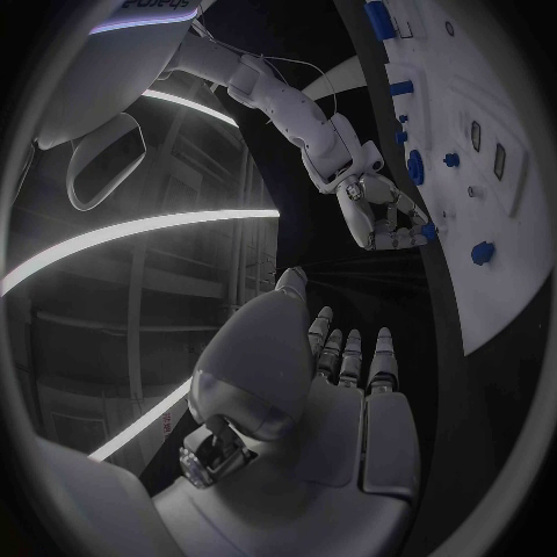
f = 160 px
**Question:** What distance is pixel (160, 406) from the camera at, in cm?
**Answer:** around 106.0 centimetres

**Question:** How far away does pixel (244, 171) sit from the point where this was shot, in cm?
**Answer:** around 268.9 centimetres

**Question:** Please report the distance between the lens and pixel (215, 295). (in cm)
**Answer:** around 238.3 centimetres

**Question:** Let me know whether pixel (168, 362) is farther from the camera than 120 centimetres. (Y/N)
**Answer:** Y

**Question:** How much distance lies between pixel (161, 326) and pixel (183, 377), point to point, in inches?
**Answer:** around 34.4 inches

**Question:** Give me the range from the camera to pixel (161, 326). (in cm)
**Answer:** around 176.9 centimetres

